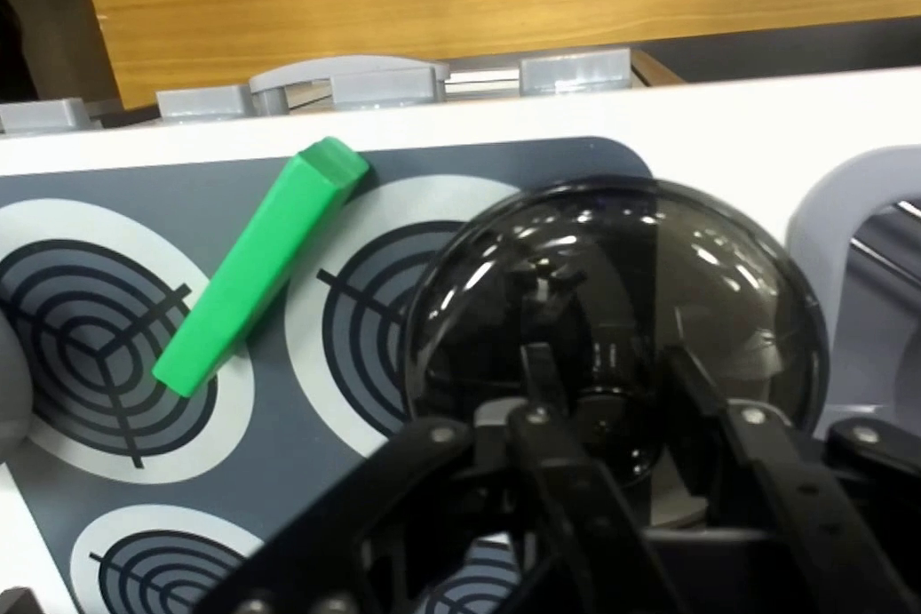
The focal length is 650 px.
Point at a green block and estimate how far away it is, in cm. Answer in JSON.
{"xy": [324, 171], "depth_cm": 17.1}
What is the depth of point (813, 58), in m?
0.561
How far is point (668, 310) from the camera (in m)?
0.177
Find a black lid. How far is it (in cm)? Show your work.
Position in the image: (612, 266)
Edges: (434, 264), (824, 388)
Apparent span = sqrt((824 - 434)**2 + (388 - 264)**2) = 409 px
Physical span ~ 11.3 cm
Distance from the camera = focal length * physical span / apparent span = 650 * 11.3 / 409 = 18.0 cm
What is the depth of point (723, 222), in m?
0.171
